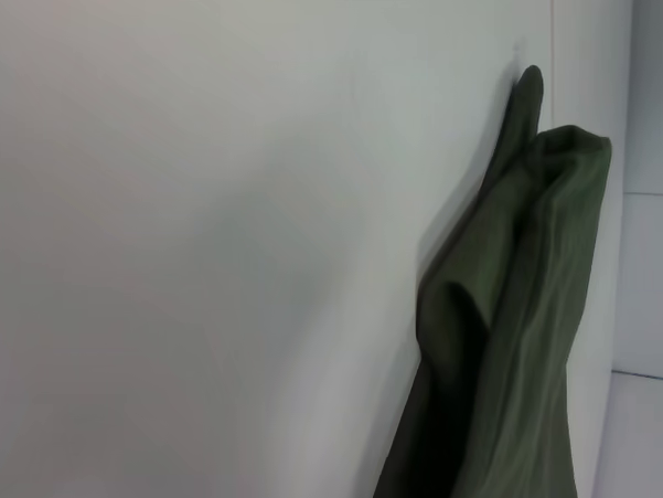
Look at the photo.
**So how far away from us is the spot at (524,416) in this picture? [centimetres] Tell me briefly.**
It's 23.5 cm away.

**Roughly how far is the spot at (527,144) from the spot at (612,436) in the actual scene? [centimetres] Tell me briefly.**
roughly 103.0 cm

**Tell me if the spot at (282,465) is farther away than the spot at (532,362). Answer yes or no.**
no

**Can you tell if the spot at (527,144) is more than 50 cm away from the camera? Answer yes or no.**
no

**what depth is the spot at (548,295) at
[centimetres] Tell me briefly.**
The spot at (548,295) sits about 24.8 cm away.

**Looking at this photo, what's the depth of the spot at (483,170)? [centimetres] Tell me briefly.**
Close to 27.2 cm.

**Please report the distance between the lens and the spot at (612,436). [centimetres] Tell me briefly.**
Somewhere near 117.4 cm.

